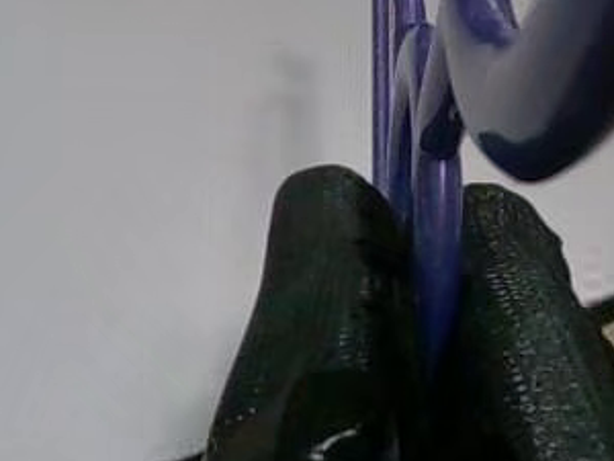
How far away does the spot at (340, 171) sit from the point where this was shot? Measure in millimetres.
I'd estimate 81mm.
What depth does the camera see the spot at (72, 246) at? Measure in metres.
About 0.275m from the camera.
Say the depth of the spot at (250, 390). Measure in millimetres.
It's 65mm away.
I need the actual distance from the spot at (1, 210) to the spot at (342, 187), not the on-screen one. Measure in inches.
roughly 9.2in
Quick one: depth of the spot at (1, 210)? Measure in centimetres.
Approximately 28.6cm.
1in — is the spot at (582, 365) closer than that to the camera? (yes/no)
No
